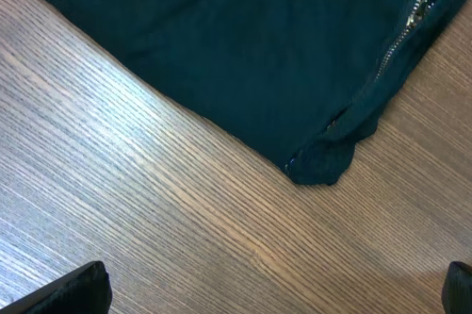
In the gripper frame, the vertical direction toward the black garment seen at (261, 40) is up.
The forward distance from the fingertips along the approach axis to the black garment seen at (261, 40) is 5 inches.
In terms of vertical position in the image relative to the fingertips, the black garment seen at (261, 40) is further up.
